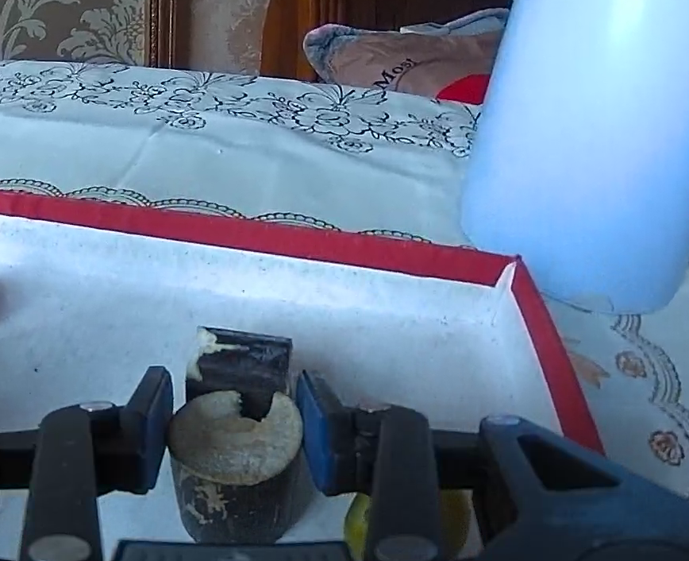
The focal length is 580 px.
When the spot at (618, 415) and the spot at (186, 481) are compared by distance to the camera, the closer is the spot at (186, 481).
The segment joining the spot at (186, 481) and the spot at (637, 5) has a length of 26.5 centimetres.
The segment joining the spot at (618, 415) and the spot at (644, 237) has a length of 10.1 centimetres.
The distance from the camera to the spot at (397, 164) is 39.5 centimetres.
